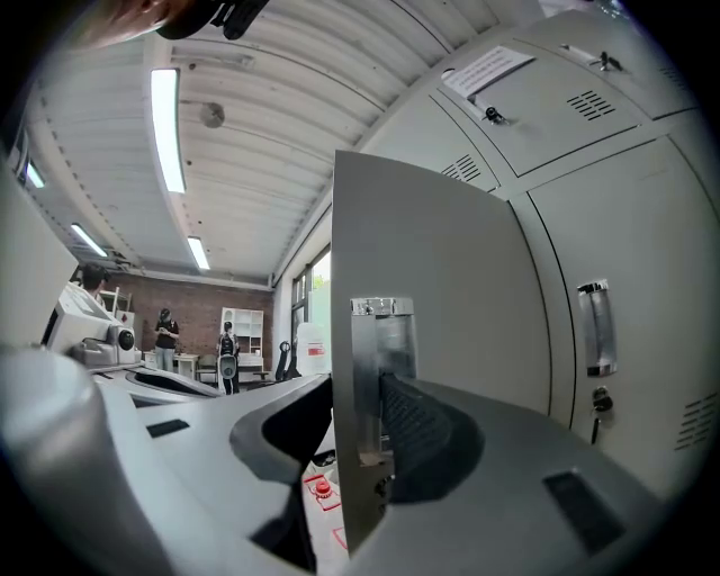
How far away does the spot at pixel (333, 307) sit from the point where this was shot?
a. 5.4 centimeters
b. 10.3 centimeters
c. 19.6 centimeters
b
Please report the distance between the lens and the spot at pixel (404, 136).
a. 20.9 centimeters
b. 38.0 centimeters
b
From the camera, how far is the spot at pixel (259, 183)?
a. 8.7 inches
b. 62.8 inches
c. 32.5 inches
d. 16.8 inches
b
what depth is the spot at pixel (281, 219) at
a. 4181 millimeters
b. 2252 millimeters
b
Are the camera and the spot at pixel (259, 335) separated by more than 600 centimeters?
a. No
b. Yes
a
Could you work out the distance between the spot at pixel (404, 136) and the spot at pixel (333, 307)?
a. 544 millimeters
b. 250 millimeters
a
